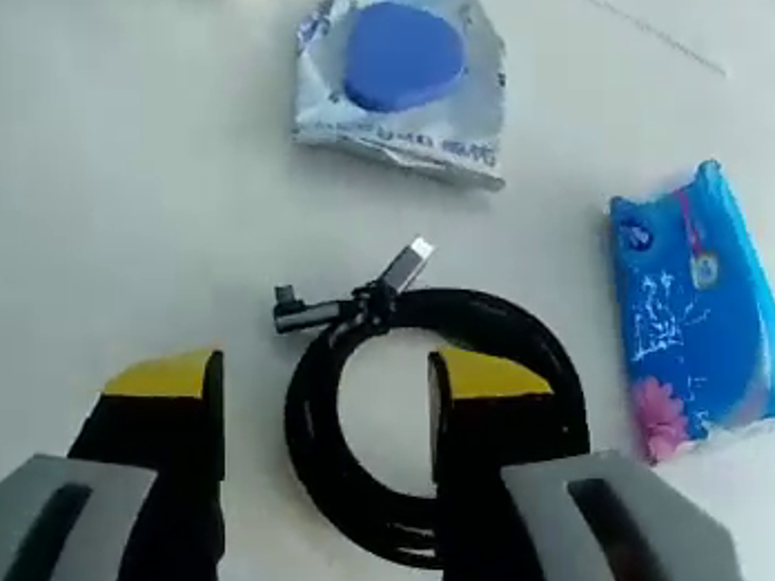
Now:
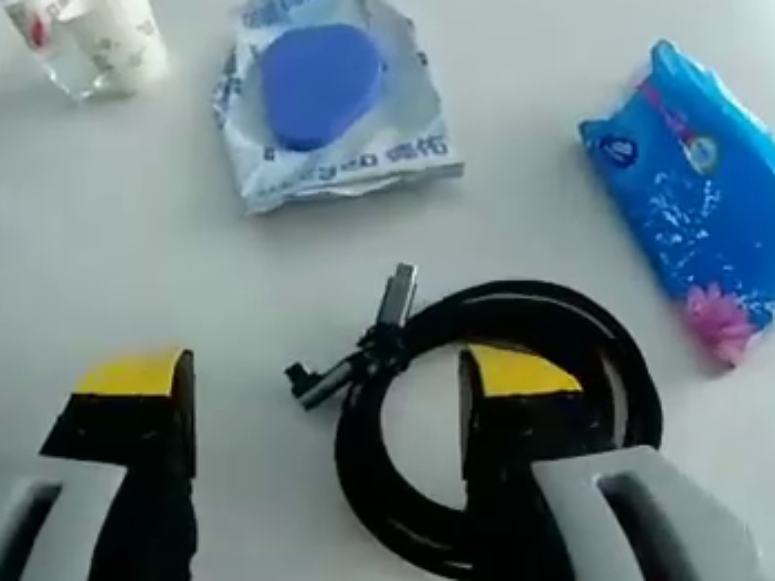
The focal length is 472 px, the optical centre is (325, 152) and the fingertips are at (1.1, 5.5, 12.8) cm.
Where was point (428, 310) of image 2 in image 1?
[426, 291]
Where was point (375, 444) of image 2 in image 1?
[330, 395]
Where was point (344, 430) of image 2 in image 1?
[303, 370]
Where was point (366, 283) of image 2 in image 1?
[377, 245]
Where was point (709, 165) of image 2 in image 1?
[706, 282]
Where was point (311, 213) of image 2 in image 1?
[351, 164]
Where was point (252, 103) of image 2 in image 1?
[334, 47]
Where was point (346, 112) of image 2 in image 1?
[416, 92]
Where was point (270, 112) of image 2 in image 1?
[348, 61]
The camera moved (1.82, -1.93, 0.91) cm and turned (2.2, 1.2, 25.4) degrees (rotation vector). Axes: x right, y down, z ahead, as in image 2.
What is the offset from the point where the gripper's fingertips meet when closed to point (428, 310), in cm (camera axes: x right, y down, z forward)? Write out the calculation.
Same point in image 1: (426, 291)
Lens distortion: too large to triangulate
Depth ≈ 16.8 cm
Right of the camera ≈ 3.9 cm
Down from the camera ≈ 6.0 cm
From the fingertips = (right, down, depth) - fingertips = (3.9, 6.0, 16.8) - (1.1, 5.5, 12.8) = (2.8, 0.5, 4.0) cm
Between the fingers? no
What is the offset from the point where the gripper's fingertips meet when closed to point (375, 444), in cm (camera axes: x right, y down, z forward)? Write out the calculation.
Same point in image 1: (330, 395)
Lens distortion: too large to triangulate
Depth ≈ 13.3 cm
Right of the camera ≈ 1.6 cm
Down from the camera ≈ 9.6 cm
From the fingertips = (right, down, depth) - fingertips = (1.6, 9.6, 13.3) - (1.1, 5.5, 12.8) = (0.5, 4.1, 0.5) cm
Between the fingers? no
